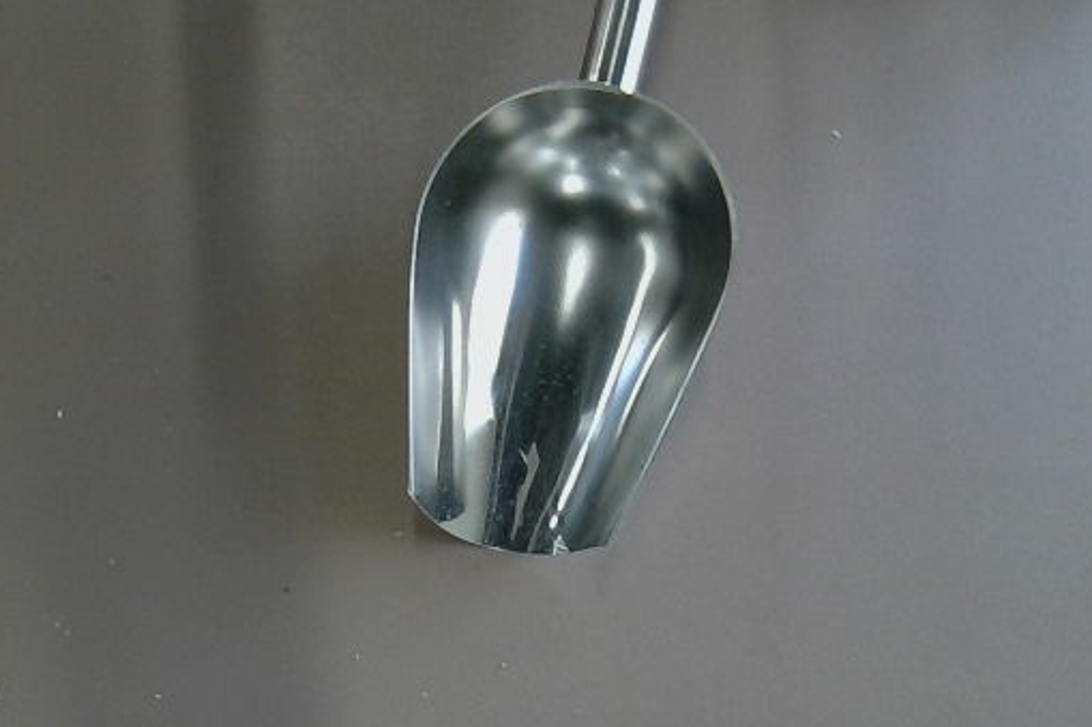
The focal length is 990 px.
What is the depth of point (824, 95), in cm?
33.7
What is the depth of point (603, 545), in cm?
32.3
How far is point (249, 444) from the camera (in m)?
0.34
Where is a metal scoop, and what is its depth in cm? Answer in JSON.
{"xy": [563, 337], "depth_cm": 30.9}
